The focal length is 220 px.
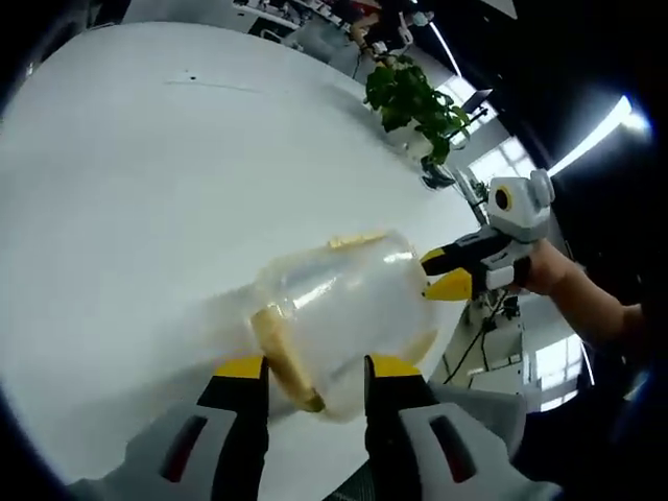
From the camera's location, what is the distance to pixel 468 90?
3.312m

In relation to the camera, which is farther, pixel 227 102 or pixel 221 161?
pixel 227 102

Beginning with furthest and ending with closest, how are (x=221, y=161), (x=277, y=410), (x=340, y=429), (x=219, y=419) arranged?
1. (x=221, y=161)
2. (x=340, y=429)
3. (x=277, y=410)
4. (x=219, y=419)

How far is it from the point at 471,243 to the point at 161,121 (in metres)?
0.404

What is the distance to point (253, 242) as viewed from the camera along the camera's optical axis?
19.5cm

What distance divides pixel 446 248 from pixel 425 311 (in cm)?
9.2

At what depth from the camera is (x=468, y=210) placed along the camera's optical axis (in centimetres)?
112.3

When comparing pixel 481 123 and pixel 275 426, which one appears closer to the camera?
pixel 275 426

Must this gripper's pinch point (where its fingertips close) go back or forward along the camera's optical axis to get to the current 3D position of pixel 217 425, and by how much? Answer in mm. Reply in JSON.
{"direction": "back", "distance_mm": 79}

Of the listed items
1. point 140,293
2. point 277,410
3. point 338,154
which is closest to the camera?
point 140,293

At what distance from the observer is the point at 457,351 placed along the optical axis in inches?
75.65

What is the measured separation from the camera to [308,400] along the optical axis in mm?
104

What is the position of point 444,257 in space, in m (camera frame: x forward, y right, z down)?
(0.239, 0.138, 0.004)

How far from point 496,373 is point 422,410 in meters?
3.009

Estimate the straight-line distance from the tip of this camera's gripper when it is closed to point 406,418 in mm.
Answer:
78

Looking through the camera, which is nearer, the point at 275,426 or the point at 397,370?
the point at 397,370

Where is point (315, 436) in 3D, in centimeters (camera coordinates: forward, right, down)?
(14.5, -1.1, 16.2)

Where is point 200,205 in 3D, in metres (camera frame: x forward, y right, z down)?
(0.174, -0.116, -0.044)

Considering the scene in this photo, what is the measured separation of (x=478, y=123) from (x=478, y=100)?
406.5 centimetres

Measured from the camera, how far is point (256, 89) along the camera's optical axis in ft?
1.020

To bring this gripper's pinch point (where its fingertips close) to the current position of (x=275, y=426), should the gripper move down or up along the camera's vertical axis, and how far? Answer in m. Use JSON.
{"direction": "down", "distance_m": 0.087}

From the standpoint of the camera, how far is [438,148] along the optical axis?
0.563 meters

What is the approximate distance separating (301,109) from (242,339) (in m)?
0.415

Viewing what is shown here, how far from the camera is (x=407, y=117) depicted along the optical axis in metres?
0.529

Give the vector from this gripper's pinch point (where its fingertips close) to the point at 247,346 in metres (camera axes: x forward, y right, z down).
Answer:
(0.029, -0.060, 0.021)

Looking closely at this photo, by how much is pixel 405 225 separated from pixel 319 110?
317mm

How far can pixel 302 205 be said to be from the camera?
256 millimetres
